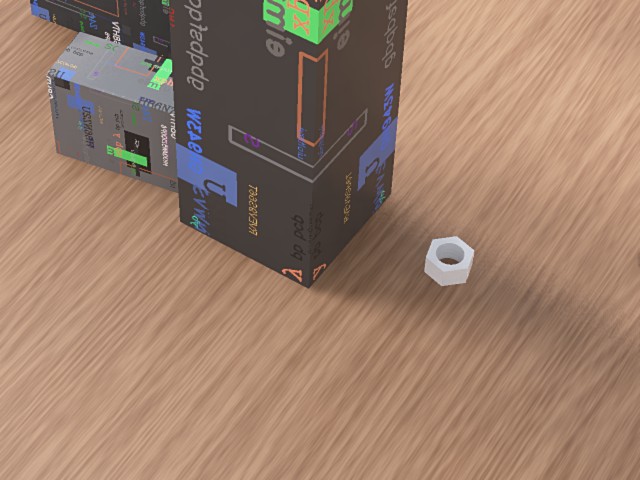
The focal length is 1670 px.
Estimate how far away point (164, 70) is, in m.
0.754
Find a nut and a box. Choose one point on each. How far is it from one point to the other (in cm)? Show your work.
Nut: pixel (449, 251), depth: about 75.1 cm
Box: pixel (115, 109), depth: about 75.0 cm
Offset in the image plane: about 16.3 cm
Depth offset = 75.1 - 75.0 = 0.1 cm
Distance = sqrt(offset in the image plane^2 + depth offset^2) = sqrt(16.3^2 + 0.1^2) = 16.3 cm
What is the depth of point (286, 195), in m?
0.704
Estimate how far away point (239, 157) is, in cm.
70.5
